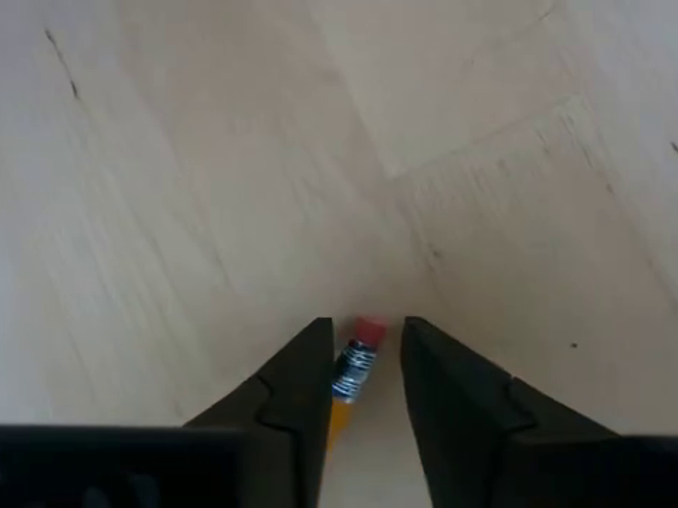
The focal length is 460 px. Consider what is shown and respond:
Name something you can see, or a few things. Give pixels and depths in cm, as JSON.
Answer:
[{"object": "table", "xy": [154, 168], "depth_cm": 10.7}, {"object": "orange pencil", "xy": [349, 380], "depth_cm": 9.8}]

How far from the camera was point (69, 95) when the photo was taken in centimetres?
10.9

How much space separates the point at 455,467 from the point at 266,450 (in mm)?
46

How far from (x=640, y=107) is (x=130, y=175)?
0.369 feet

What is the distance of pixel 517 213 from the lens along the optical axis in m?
0.097

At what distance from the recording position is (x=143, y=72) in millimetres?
107

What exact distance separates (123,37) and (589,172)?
0.110 metres

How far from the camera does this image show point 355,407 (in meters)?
0.102

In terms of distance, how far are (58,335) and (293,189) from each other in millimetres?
69

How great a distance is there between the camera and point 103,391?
0.109 m

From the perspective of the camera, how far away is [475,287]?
3.88 inches

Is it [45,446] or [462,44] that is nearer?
[45,446]

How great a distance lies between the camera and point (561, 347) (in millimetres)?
97

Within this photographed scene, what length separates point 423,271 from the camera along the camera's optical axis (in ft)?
0.327

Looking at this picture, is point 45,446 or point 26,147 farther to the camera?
point 26,147

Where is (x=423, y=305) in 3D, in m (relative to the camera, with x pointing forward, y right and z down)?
(0.100, 0.018, 0.011)

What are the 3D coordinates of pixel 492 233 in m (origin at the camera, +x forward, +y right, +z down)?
(0.098, 0.033, -0.004)

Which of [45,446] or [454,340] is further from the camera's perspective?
[454,340]
